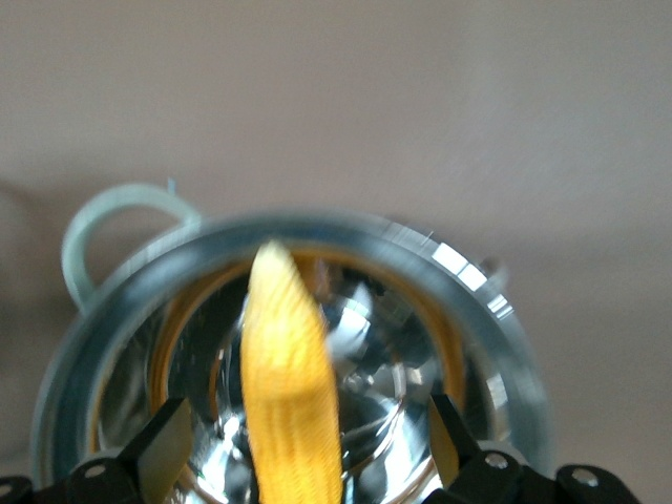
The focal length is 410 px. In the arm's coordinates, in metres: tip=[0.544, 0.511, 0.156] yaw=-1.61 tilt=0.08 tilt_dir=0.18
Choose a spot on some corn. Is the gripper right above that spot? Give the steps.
Corn: at (289, 378)
Spot straight below the gripper: (317, 369)
Offset right in the image ≈ -0.013 m
Offset up in the image ≈ -0.002 m
Image right, in the arm's axes = (cos(yaw), sin(yaw)) = (cos(-1.61), sin(-1.61)) = (-0.039, -0.999)
Image up, in the arm's axes = (-sin(yaw), cos(yaw)) = (0.999, -0.039)
Move = offset right × image right + offset up × image up = -0.013 × (-0.039, -0.999) + (-0.002) × (0.999, -0.039) = (-0.001, 0.013) m
Goal = tip + move = (0.544, 0.511) + (-0.001, 0.013) = (0.543, 0.524) m
Length of the move = √((-0.001)² + 0.013²) = 0.013 m
Lined up (within 0.02 m)? 0.013 < 0.02, so yes
